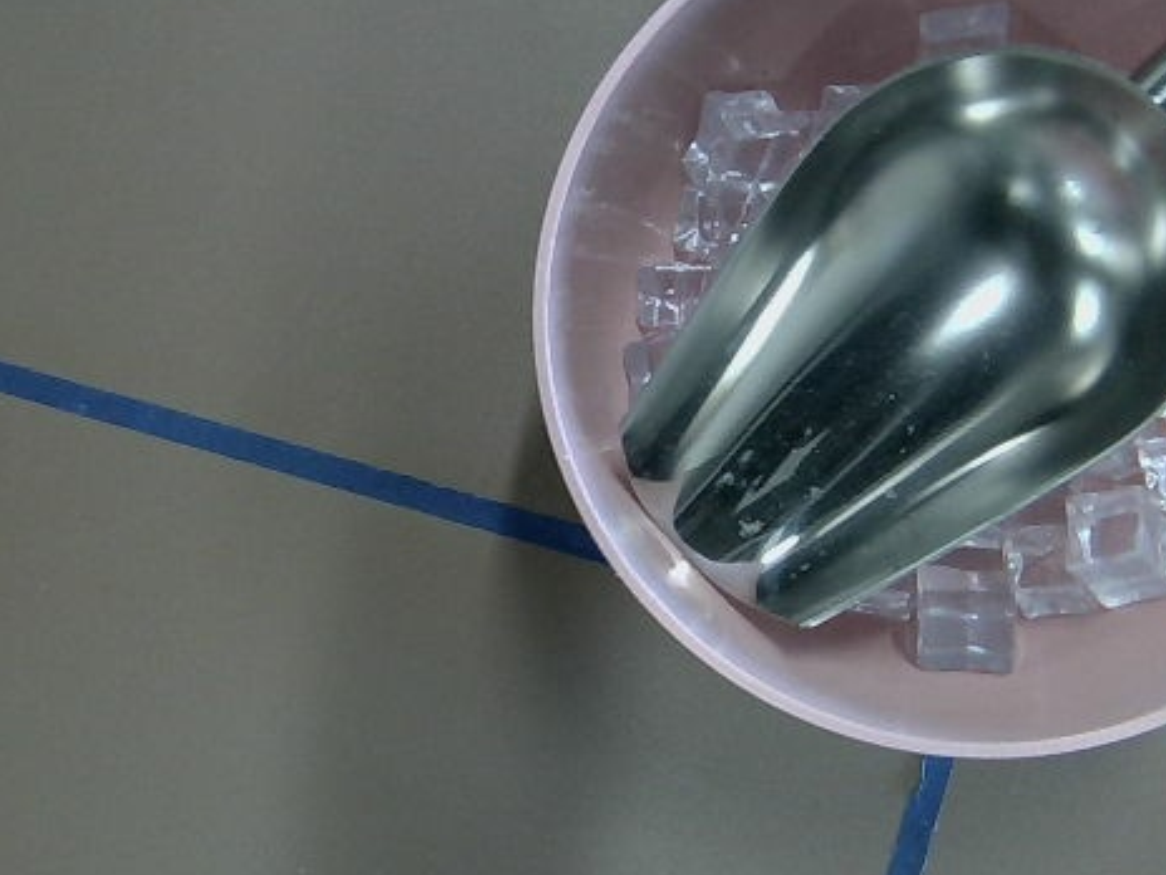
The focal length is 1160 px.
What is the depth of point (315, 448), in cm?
37.0
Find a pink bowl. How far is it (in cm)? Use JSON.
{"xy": [812, 6], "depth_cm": 30.3}
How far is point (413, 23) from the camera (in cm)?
37.0
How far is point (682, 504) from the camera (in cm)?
29.5
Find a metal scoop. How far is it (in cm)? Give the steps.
Pixel: (968, 297)
Endpoints: (922, 65), (1152, 410)
Apparent size = sqrt((1152 - 922)**2 + (410 - 65)**2) = 415 px
Physical size ~ 9.3 cm
Distance from the camera = focal length * physical size / apparent size = 1160 * 9.3 / 415 = 26.0 cm
